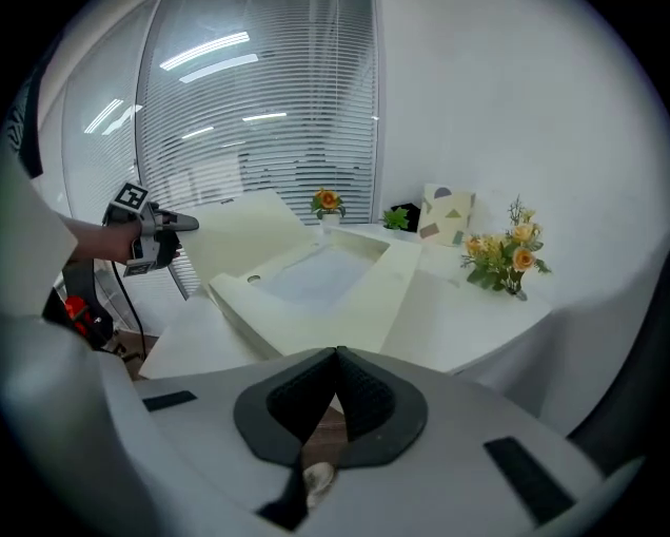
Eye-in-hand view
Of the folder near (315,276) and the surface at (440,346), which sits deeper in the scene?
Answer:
the folder near (315,276)
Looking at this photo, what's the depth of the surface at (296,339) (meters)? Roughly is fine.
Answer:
0.13 meters
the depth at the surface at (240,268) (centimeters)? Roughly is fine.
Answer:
30 centimeters
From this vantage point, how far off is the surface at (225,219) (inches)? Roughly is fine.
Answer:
13 inches
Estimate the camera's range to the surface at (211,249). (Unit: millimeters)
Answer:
289 millimeters
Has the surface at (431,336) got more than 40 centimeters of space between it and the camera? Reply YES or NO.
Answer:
NO
